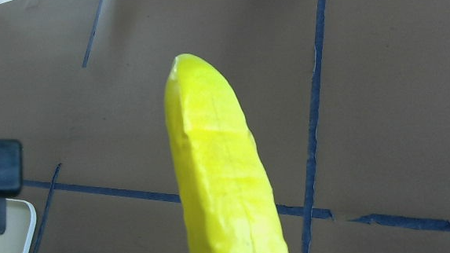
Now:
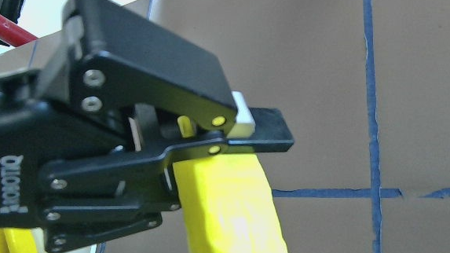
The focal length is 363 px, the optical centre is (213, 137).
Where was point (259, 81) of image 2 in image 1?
hidden
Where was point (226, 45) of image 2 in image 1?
[178, 40]
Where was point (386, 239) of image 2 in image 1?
out of view
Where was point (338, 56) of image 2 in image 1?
[287, 66]
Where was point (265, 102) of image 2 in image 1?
hidden
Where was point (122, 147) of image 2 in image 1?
moved
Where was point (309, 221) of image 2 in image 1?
hidden
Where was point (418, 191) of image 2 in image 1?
[347, 214]
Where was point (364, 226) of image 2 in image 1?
[293, 245]
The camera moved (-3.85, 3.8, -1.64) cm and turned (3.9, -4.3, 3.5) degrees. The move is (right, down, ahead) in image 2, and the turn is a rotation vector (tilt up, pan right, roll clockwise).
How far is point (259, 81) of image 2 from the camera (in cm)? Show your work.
In image 1: hidden, so can't triangulate
Depth by eye ~ 50.8 cm
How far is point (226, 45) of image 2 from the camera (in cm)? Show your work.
In image 1: (178, 40)
Lens distortion: small
With the camera's turn undone = (178, 40) rotated by (-3.9, 4.3, -3.5) degrees = (201, 68)
Disparity in x = 201 - 226 = -25 px
Pixels from centre = 201 - 213 = -12 px
Depth = (focal length * move right - pixels from centre * move ahead) / disparity = (363 * (-3.85) - (-12) * (-1.64)) / (-25) = (-1397.55 - 19.68) / (-25) = -1417.23 / (-25) = 56.7 cm
